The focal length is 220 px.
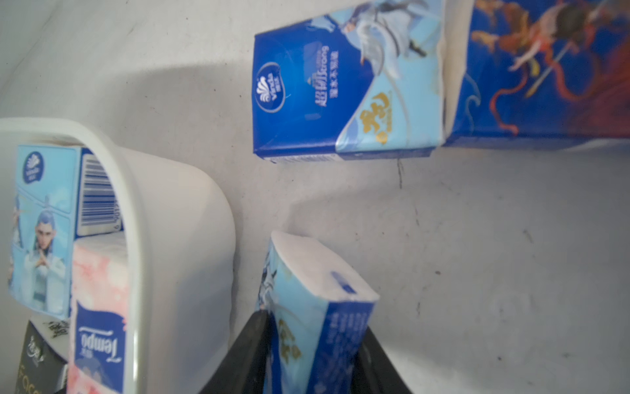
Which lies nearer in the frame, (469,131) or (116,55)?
(469,131)

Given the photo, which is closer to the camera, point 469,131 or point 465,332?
point 469,131

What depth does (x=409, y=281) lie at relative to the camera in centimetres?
9.9

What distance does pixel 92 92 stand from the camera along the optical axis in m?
0.181

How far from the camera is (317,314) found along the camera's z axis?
0.066m

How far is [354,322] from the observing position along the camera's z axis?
6.8 centimetres

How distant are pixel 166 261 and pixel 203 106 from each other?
3.89 inches

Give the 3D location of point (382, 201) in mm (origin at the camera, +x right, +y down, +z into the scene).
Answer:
(35, 2, 103)

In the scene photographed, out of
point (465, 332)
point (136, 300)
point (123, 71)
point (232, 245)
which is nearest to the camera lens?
point (136, 300)

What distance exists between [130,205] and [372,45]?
0.093 m

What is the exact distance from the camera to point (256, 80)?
9.5cm

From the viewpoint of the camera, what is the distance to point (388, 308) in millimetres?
102

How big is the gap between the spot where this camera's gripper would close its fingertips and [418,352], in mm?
51

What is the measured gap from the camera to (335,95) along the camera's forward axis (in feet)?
0.269

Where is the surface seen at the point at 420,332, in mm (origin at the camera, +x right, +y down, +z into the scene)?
(50, 56, 98)

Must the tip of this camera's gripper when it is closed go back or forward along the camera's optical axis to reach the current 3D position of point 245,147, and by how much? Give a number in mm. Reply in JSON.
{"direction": "forward", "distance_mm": 34}

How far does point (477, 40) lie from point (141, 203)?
0.114 m

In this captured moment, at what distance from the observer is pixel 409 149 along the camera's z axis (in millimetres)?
79

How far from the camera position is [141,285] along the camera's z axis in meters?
0.067

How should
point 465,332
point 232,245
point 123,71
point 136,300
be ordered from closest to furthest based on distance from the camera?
point 136,300 < point 465,332 < point 232,245 < point 123,71

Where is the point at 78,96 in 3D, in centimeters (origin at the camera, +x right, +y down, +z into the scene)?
(-19.5, -8.0, 18.8)

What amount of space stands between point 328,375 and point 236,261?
3.25 inches

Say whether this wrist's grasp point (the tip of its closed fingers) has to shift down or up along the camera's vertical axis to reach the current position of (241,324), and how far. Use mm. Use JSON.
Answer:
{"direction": "down", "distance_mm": 21}

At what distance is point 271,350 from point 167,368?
0.127ft

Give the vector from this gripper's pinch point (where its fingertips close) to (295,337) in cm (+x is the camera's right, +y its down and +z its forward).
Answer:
(-0.5, -0.9, -2.4)
